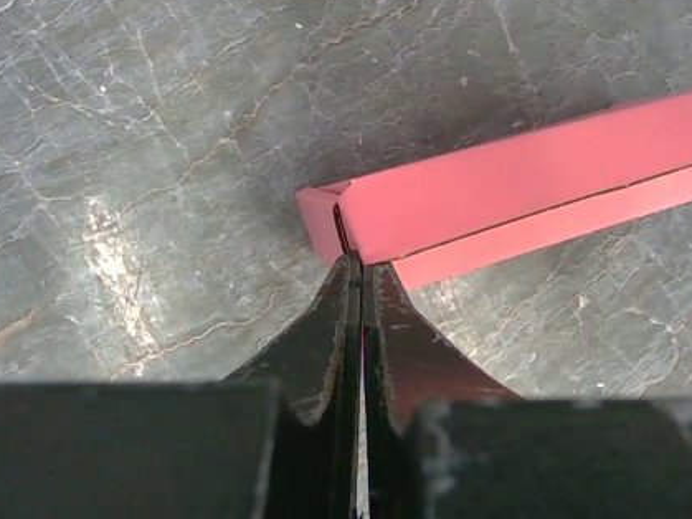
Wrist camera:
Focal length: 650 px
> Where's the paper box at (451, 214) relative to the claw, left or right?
right
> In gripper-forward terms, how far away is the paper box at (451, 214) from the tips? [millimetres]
10
